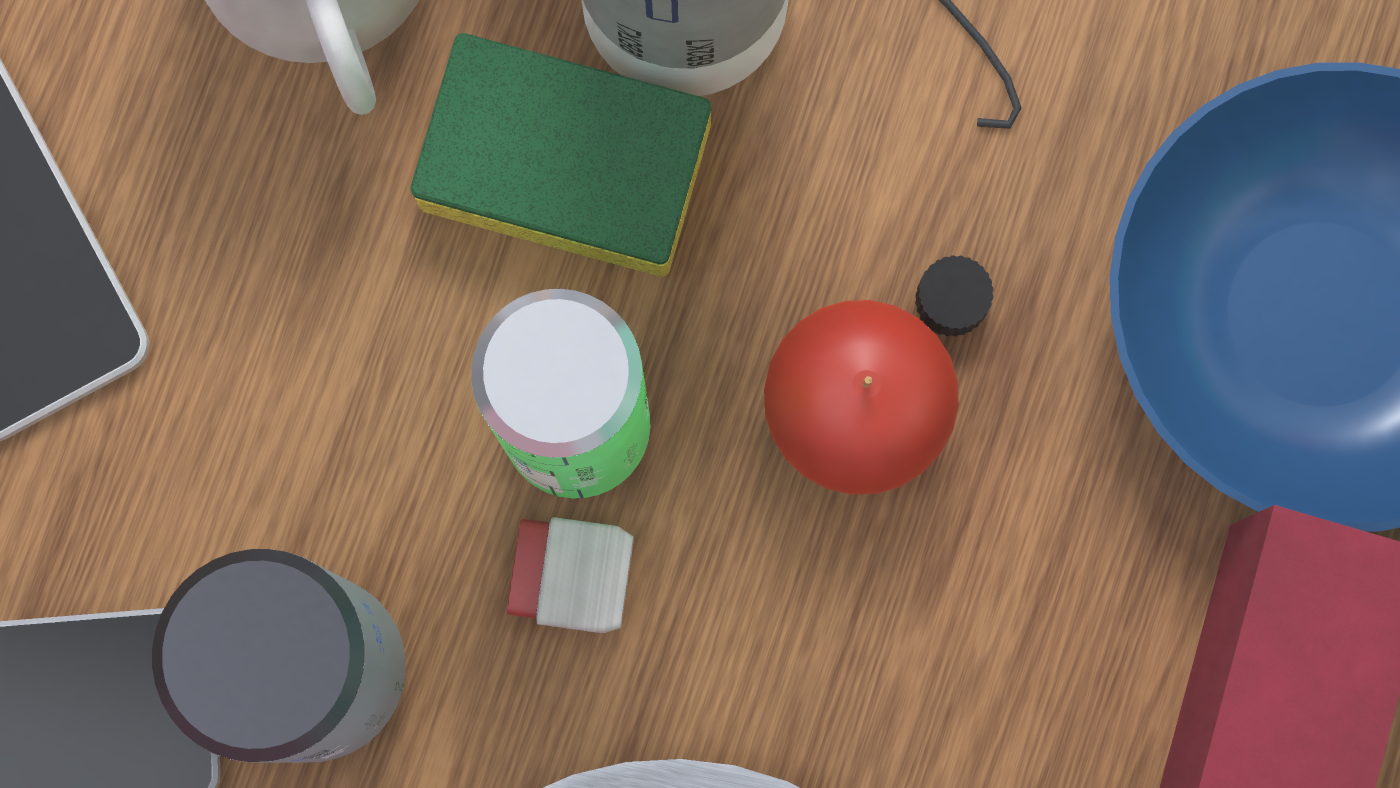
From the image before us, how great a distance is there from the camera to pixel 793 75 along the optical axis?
956 mm

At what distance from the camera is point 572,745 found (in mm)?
922

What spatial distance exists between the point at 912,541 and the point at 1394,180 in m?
0.22

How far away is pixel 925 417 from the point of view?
88.2cm

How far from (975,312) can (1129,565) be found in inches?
4.17

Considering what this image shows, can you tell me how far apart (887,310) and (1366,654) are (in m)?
0.20

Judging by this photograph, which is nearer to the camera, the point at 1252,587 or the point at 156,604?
the point at 1252,587

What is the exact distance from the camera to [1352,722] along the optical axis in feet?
2.79

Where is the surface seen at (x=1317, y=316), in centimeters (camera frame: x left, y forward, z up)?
(-22.2, 93.9, 2.8)

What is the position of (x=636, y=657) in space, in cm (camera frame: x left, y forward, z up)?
(2.3, 92.6, -9.4)

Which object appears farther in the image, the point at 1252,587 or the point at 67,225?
the point at 67,225

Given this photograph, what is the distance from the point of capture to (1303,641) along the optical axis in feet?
2.80

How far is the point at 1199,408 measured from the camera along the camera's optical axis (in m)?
0.92

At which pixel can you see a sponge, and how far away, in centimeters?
(561, 154), 92.1 centimeters

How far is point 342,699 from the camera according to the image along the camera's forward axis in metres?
0.80

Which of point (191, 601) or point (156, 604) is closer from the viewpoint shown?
point (191, 601)

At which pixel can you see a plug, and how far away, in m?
(571,574), 0.918 m

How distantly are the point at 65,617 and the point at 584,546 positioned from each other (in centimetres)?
18.5

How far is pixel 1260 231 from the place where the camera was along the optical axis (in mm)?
943
